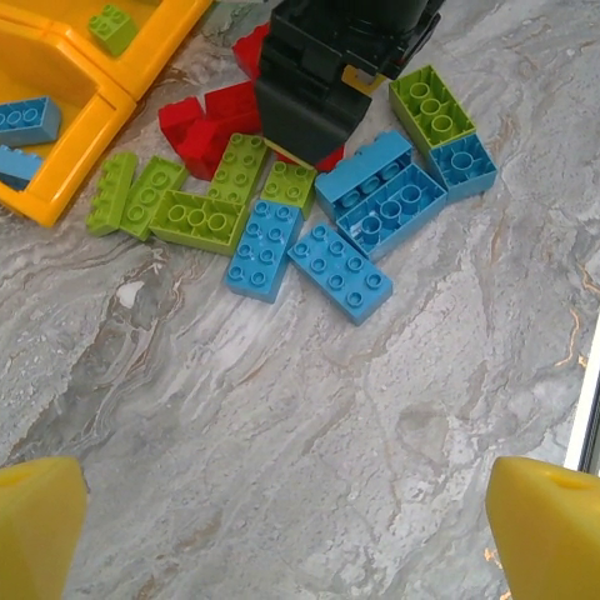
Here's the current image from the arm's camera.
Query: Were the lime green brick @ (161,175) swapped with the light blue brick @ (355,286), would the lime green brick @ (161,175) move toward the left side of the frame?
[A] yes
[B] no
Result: B
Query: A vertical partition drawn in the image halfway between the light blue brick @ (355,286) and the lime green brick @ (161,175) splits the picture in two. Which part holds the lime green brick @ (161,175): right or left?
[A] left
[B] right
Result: A
